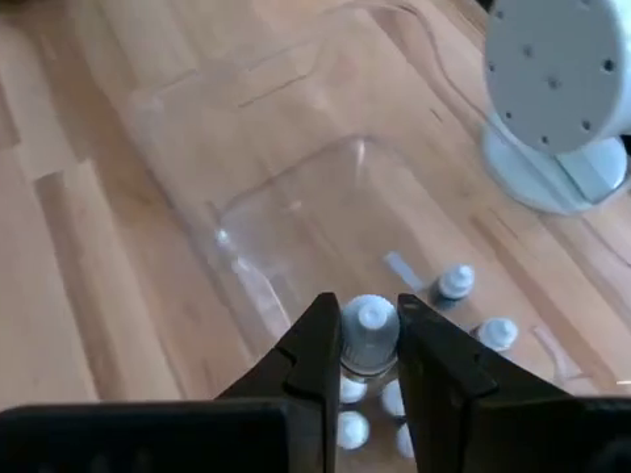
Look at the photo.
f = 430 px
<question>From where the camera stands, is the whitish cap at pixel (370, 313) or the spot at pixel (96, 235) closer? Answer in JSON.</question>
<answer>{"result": "whitish cap at pixel (370, 313)"}</answer>
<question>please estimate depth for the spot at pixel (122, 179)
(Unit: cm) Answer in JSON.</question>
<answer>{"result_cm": 32.5}</answer>
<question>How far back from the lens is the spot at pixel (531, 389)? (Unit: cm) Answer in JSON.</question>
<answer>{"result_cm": 5.9}</answer>
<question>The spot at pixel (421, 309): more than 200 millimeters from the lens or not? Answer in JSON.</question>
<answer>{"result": false}</answer>
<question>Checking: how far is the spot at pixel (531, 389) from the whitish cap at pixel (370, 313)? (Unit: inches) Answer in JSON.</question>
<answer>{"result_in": 1.9}</answer>
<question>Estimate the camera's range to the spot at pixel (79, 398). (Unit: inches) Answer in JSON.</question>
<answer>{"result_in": 10.2}</answer>
